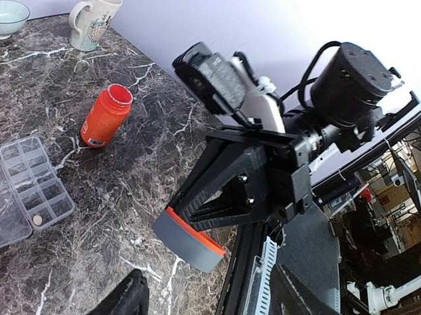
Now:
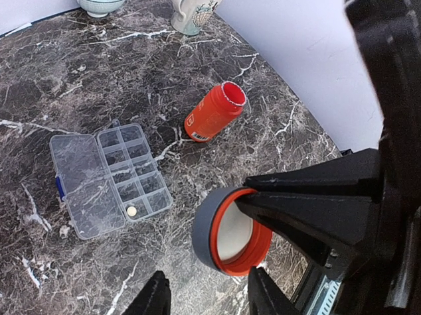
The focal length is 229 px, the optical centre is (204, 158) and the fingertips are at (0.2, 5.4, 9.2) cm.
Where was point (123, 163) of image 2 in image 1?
[25, 174]
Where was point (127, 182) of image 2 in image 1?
[30, 192]
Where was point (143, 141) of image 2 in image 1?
[42, 152]
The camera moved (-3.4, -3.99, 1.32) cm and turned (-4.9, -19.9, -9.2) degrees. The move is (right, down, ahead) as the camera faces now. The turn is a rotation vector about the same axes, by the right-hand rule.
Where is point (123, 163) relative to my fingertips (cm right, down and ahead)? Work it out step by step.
In image 1: (25, 174)
Lens distortion: too large to triangulate
Depth by eye ≈ 28.7 cm
Right of the camera ≈ -10.6 cm
Down from the camera ≈ 0.6 cm
From the fingertips = (right, down, depth) − fingertips = (-10.6, 0.6, 28.7) − (0.2, 5.4, 9.2) = (-10.8, -4.8, 19.5) cm
Between the fingers? no
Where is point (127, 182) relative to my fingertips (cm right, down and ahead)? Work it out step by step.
In image 1: (30, 192)
Lens distortion: large, but it mostly cancels out here
With the camera's turn undone = (30, 192) rotated by (4.9, 19.9, 9.2) degrees = (132, 150)
Parallax in y = 150 − 182 = -32 px
Pixels from centre = 150 − 158 = -8 px
Depth = (focal length × move down − pixels from centre × move ahead) ÷ parallax = (229 × (-3.99) − (-8) × 1.32) ÷ (-32) = (-913.71 − (-10.56)) ÷ (-32) = -903.15 ÷ (-32) = 28.2 cm
Right of the camera ≈ -10.0 cm
Down from the camera ≈ 3.1 cm
From the fingertips = (right, down, depth) − fingertips = (-10.0, 3.1, 28.2) − (0.2, 5.4, 9.2) = (-10.2, -2.3, 19.0) cm
Between the fingers? no
